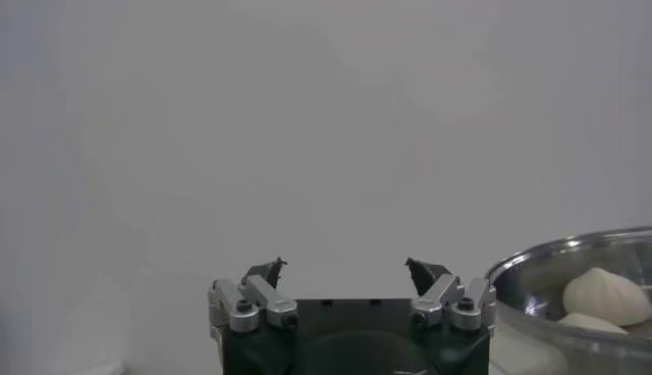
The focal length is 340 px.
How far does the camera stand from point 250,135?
612mm

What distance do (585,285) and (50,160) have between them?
845 millimetres

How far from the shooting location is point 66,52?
0.599 metres

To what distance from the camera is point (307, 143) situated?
0.614 metres

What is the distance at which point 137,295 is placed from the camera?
621mm

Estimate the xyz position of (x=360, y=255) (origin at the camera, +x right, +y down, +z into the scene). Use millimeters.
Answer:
(60, 123, 625)

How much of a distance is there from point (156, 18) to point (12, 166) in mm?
374

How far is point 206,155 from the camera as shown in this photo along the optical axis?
0.612m

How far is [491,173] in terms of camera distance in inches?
24.33

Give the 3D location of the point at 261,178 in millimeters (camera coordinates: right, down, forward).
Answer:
(-122, -18, 615)

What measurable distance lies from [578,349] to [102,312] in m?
0.722

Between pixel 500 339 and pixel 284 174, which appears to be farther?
pixel 284 174

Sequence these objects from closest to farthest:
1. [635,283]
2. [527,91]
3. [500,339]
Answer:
1. [500,339]
2. [635,283]
3. [527,91]

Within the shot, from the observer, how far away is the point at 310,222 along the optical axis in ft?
2.035

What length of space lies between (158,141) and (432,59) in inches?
20.52

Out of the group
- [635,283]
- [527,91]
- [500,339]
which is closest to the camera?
[500,339]

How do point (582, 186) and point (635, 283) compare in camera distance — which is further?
point (582, 186)

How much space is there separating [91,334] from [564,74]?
99.8 cm

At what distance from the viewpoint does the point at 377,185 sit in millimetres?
619

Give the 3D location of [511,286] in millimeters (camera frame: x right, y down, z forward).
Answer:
(219, 116, 396)

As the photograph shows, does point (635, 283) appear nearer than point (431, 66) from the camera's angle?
Yes

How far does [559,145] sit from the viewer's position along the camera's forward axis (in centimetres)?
61.1

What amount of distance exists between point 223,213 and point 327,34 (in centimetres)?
37.8
